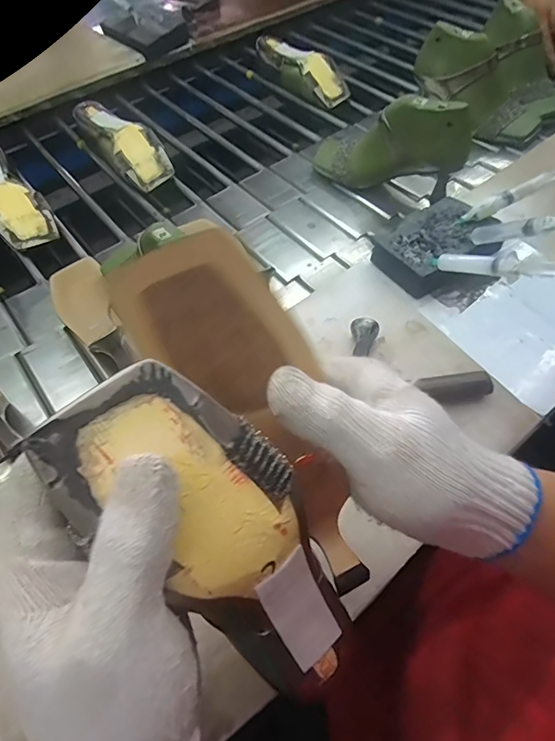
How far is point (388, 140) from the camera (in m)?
0.608
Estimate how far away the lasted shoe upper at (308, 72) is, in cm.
85.5
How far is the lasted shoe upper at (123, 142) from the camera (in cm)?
73.3
